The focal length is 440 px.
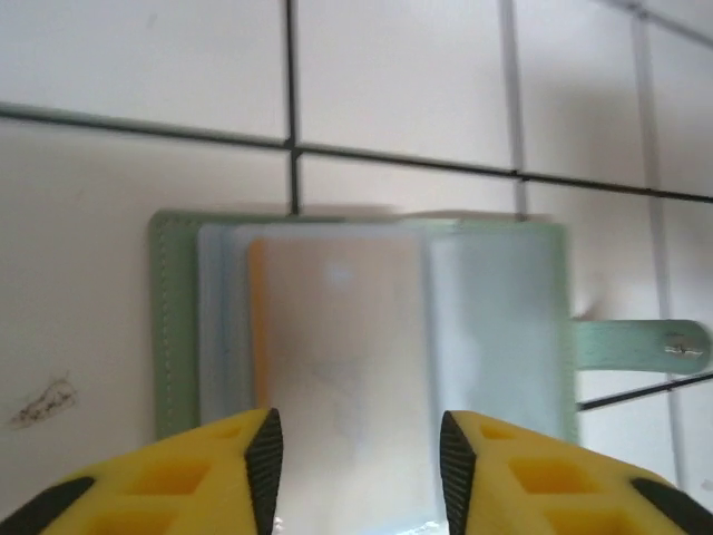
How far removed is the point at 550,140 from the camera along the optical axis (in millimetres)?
196

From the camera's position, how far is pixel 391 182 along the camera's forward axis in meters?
0.15

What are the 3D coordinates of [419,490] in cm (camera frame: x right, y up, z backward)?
(2.1, -7.1, -14.1)

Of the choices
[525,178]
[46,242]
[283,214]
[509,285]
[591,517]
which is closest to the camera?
[591,517]

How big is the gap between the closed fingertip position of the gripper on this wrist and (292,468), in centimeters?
3.8

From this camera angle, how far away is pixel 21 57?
0.11m

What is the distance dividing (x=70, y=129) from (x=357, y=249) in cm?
8.3

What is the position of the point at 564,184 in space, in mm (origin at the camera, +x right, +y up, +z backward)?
(95, 39, -197)

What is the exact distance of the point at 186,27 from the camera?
12.7cm

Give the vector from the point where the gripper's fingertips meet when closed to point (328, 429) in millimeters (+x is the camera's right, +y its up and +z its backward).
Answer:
(-9, -11, -32)

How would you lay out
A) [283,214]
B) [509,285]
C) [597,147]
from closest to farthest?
[283,214] → [509,285] → [597,147]

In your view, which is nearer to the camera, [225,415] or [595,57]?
[225,415]

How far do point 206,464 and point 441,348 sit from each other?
94 millimetres

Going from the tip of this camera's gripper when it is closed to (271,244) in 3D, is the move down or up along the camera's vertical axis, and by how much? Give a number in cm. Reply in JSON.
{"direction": "up", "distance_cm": 4.1}

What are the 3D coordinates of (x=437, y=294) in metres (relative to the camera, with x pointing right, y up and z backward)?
(0.028, -0.008, -0.149)

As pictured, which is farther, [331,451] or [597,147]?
[597,147]

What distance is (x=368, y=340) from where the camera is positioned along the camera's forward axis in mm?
134

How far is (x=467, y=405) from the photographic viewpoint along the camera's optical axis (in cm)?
15.1

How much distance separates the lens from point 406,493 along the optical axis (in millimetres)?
138

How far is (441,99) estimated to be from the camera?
16.8cm

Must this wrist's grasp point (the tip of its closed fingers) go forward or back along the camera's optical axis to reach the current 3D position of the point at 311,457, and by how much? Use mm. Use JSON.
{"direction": "forward", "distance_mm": 29}

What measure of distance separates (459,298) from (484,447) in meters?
0.08

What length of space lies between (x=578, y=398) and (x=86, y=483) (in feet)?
0.61

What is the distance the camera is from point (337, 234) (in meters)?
0.14

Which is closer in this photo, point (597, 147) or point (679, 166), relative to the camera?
point (597, 147)

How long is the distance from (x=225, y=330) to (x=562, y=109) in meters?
0.18

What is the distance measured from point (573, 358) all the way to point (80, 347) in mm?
173
